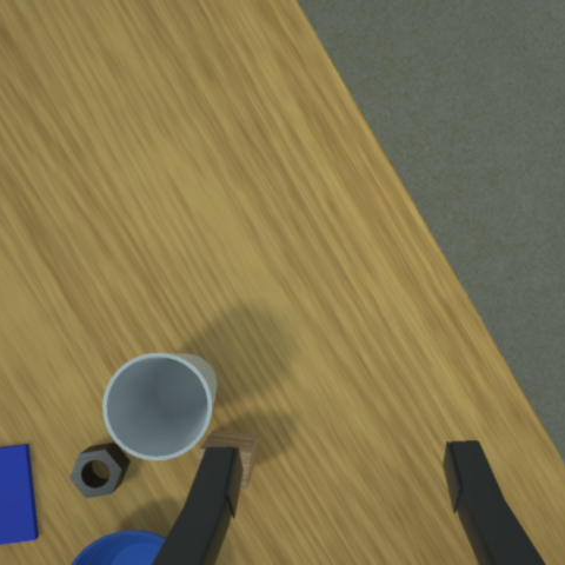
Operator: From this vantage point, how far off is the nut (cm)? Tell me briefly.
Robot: Roughly 41.2 cm.
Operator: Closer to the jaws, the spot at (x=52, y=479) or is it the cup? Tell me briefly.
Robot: the cup
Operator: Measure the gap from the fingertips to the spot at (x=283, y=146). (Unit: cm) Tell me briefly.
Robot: About 34.0 cm from the spot at (x=283, y=146).
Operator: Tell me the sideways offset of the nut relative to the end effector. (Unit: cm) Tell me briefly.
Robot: 21.7 cm left, approximately.
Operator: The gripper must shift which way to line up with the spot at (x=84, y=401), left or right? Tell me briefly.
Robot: From what I can see, left.
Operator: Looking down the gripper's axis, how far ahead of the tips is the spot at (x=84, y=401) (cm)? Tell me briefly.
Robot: About 20.4 cm, forward only.
